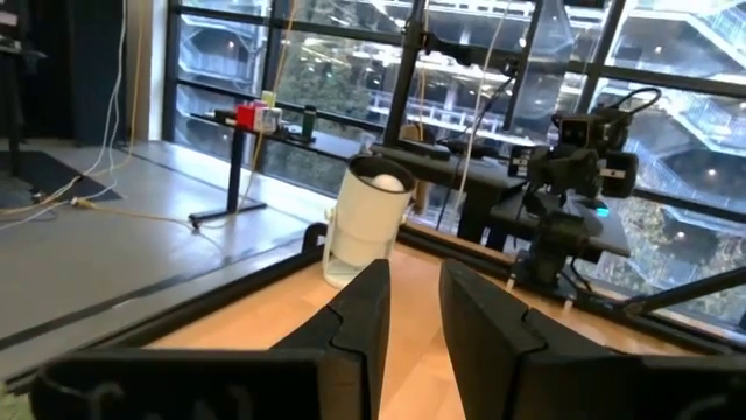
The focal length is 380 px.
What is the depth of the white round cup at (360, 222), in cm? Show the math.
True size ≈ 10.6 cm
Endpoints: (330, 211), (395, 236)
Apparent size = sqrt((395 - 330)^2 + (236 - 211)^2) = 70 px
Depth = focal length * true size / apparent size = 380 * 10.6 / 70 = 57.5 cm
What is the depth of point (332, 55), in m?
3.616
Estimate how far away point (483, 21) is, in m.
2.709
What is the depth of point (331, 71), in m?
3.644
